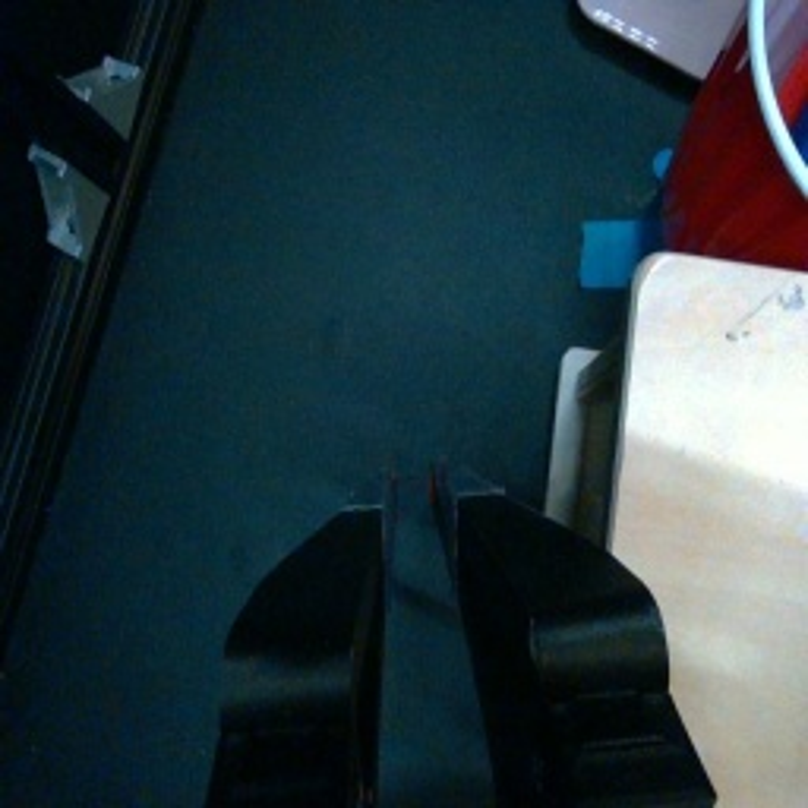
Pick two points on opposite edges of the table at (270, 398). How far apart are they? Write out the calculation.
True span ≈ 23.1 cm
Opposite edges: (103, 347), (541, 482)
Span in the image = √((541 - 103)² + (482 - 347)²) = 458 px
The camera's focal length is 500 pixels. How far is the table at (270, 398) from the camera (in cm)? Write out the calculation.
Distance = focal length × true span / span in the image = 500 × 23.1 / 458 = 25.2 cm
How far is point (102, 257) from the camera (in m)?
0.252
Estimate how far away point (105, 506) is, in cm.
25.4
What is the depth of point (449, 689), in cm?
23.3
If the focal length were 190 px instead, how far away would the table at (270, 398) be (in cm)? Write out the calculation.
Distance = focal length × true span / span in the image = 190 × 23.1 / 458 = 9.6 cm
